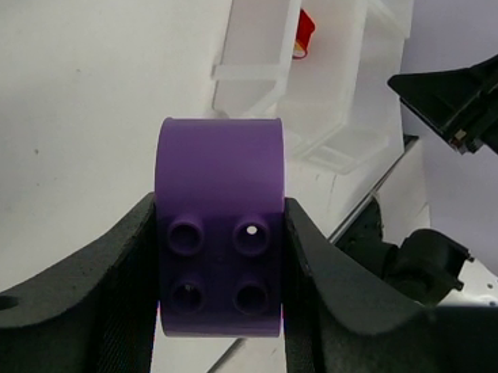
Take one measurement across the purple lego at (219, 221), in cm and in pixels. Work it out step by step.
Actual size ≈ 5.4 cm
Endpoints: (219, 120), (219, 335)
Size in the image = 335 − 120 = 215 px
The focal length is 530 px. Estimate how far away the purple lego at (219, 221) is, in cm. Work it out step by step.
Distance from the camera = focal length × actual size / size in the image = 530 × 5.4 / 215 = 13.3 cm
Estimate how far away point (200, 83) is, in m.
0.48
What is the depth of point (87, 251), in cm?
10.0
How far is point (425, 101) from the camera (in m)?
0.50
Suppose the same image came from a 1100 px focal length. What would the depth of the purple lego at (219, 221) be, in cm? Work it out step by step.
Distance from the camera = focal length × actual size / size in the image = 1100 × 5.4 / 215 = 27.6 cm
